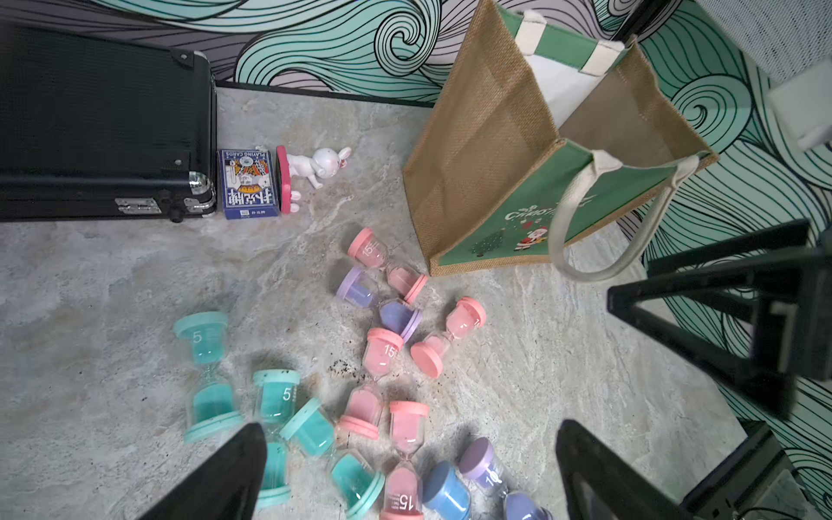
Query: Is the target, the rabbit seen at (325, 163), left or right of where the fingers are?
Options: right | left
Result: left
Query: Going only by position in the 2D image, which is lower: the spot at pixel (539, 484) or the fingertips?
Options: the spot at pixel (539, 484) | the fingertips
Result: the spot at pixel (539, 484)
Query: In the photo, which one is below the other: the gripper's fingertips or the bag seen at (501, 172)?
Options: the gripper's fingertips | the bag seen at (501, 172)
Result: the gripper's fingertips
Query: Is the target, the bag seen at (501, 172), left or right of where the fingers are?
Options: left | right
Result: right
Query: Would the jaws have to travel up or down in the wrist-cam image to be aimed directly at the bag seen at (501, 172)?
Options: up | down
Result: up
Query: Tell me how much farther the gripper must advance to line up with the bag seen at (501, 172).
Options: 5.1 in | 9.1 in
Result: 9.1 in
